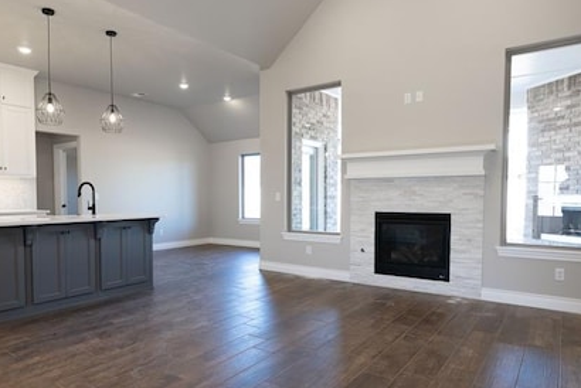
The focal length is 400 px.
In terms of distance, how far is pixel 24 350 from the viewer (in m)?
2.80

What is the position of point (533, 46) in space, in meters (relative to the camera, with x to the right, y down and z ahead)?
(2.47, -1.52, 4.64)

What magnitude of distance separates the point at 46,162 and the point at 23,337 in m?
5.54

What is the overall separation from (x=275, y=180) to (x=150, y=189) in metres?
3.51

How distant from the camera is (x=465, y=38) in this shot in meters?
4.89

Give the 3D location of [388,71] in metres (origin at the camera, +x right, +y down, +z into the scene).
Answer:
(1.18, -1.52, 5.32)

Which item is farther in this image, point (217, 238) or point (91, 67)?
point (217, 238)

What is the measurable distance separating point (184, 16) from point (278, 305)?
342cm

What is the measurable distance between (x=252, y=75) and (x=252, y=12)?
1795mm

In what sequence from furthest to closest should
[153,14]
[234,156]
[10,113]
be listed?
[234,156]
[10,113]
[153,14]

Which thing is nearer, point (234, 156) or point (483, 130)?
point (483, 130)

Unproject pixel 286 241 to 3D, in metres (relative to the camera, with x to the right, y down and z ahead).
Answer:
(-0.09, 0.73, 6.12)

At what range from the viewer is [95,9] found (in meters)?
4.06

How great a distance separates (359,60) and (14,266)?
186 inches

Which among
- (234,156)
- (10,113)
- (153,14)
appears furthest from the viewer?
(234,156)

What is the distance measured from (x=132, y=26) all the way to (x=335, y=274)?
409 centimetres

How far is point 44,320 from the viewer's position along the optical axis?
3.51 metres

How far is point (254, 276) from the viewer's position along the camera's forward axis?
578 centimetres

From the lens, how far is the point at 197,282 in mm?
5324

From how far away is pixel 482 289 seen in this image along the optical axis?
15.7 feet

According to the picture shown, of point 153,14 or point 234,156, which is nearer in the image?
point 153,14

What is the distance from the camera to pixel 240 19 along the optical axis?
5023mm

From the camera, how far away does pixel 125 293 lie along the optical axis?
14.9ft
